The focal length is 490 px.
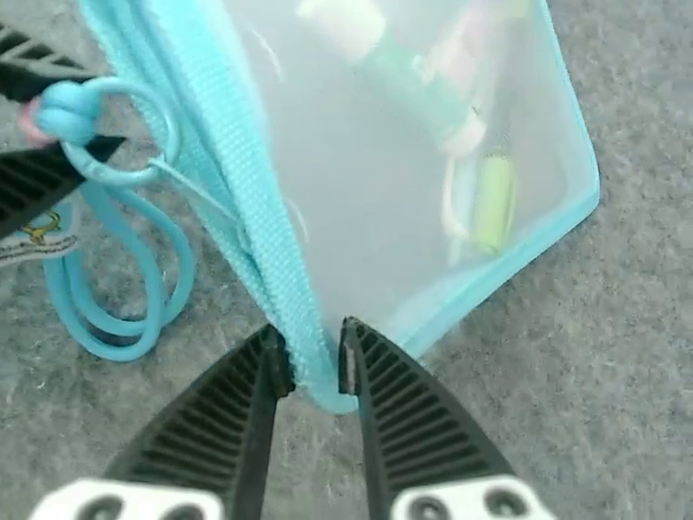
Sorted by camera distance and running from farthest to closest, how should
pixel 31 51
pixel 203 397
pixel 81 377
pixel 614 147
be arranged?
pixel 614 147, pixel 81 377, pixel 31 51, pixel 203 397

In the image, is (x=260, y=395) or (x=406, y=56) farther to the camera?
(x=406, y=56)

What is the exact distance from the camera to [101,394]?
186 millimetres

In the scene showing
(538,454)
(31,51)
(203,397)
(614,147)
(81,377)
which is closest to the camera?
(203,397)

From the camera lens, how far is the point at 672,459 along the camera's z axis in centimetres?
24.2

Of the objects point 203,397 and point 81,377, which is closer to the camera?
point 203,397

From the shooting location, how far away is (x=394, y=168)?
0.666 feet

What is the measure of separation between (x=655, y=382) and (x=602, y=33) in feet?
0.618

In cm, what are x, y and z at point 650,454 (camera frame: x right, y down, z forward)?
(14.4, 9.5, 24.0)

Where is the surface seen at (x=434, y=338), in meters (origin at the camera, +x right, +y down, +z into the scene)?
(0.034, 0.034, 0.210)

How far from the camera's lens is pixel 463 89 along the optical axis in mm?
225

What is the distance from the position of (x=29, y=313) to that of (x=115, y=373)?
3.8cm

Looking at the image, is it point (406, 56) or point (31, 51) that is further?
point (406, 56)

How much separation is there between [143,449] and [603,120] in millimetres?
266

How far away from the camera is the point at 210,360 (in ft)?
0.645

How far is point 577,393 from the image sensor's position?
234mm

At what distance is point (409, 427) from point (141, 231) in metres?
0.149

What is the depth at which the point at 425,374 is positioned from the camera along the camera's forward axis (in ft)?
0.357

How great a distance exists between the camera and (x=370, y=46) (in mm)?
196

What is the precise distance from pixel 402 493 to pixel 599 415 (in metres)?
0.194

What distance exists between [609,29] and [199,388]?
286 mm

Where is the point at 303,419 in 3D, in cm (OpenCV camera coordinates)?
(-2.2, 6.6, 20.2)

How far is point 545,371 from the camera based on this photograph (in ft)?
0.760
